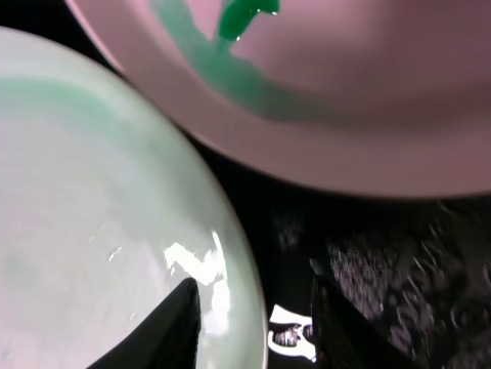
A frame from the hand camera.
Estimate the distance from the fingertips to the mint plate located at column 69, row 195.
A) 3.1in B) 1.4in C) 6.8in
Answer:
A
